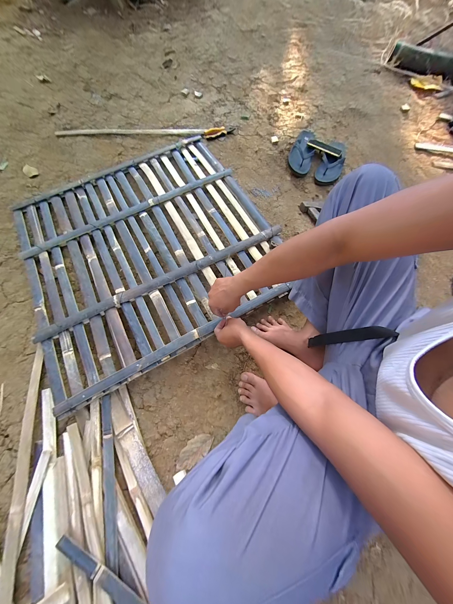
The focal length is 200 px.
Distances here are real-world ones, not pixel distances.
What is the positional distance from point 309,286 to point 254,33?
2.139 meters

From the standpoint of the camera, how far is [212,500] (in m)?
0.190

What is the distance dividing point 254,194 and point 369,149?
66.4 cm

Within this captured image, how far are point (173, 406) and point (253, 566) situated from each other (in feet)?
1.658

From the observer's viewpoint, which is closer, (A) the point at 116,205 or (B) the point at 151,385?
(B) the point at 151,385

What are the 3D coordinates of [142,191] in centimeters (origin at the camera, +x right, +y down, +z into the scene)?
(-37.4, -48.9, 90.1)

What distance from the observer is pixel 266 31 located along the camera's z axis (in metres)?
1.493

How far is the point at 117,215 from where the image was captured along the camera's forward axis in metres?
0.810

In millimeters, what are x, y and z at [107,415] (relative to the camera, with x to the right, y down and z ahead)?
(-348, 330, 592)

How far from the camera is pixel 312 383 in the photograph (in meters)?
0.315

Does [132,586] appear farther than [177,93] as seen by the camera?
No

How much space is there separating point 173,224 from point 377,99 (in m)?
1.432

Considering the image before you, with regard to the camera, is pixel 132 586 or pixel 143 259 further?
pixel 143 259

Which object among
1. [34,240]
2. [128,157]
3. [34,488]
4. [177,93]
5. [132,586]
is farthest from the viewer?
[177,93]

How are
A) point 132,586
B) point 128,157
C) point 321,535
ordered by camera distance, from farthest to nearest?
point 128,157
point 132,586
point 321,535

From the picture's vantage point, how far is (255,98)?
1.183m

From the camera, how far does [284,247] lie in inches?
14.96

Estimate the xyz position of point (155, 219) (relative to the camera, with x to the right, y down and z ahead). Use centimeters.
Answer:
(-29.5, -34.5, 84.4)

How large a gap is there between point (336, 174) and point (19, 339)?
55.60 inches

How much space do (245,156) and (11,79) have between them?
5.402 ft

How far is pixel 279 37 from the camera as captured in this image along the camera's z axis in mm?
1450

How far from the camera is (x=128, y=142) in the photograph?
1.052 metres

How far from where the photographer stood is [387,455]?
7.36 inches
